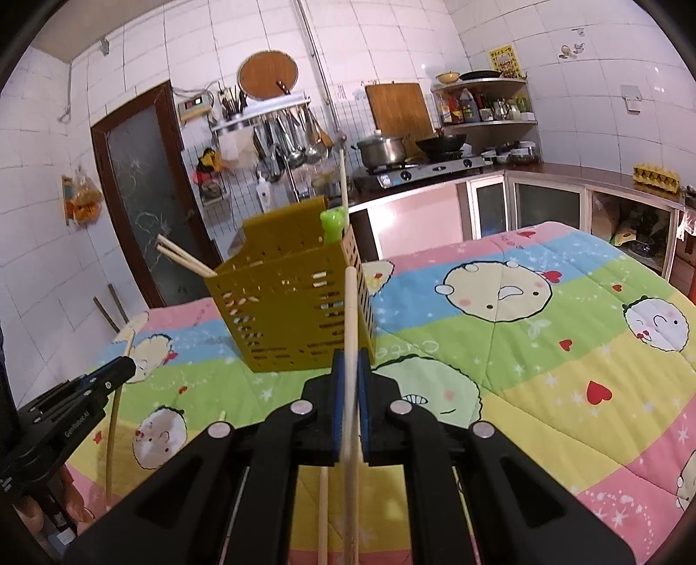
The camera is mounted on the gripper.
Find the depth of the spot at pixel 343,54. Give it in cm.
128 cm
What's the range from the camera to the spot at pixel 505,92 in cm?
133 cm
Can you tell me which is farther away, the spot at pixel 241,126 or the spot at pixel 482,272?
the spot at pixel 241,126
